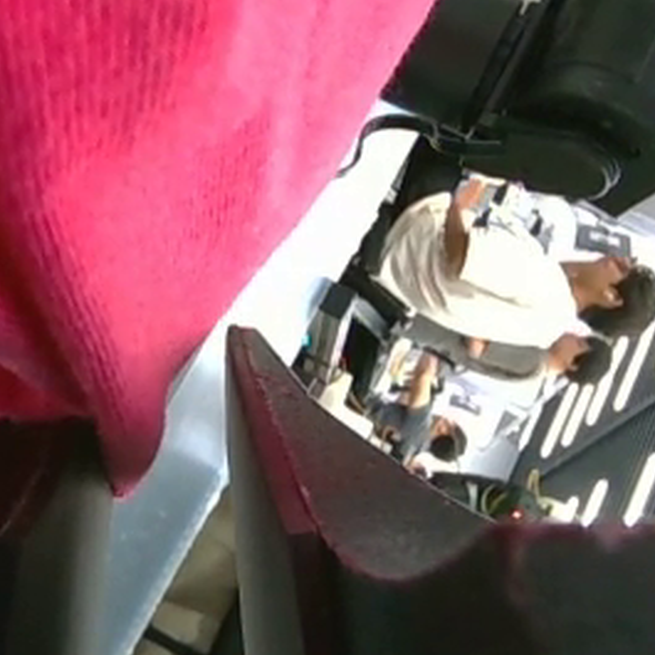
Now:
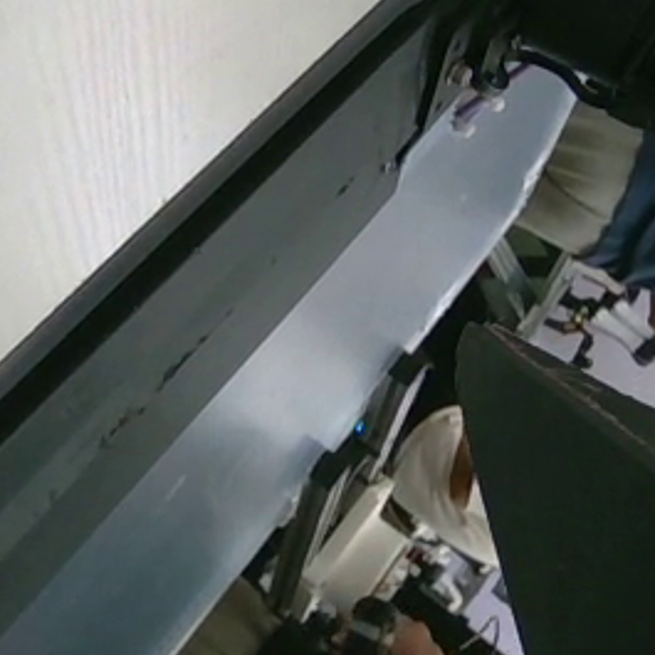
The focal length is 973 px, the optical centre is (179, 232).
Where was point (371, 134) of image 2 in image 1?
hidden
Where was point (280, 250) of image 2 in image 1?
hidden
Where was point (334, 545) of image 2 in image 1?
hidden
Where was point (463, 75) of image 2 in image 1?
hidden
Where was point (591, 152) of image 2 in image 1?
out of view
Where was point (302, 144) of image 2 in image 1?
hidden
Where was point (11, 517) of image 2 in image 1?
out of view
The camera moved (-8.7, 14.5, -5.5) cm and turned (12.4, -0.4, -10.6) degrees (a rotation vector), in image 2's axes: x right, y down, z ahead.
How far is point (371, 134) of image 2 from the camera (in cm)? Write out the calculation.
In image 1: hidden, so can't triangulate
Depth ~ 41.8 cm
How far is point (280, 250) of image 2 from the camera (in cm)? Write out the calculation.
In image 1: hidden, so can't triangulate
Depth ~ 41.0 cm
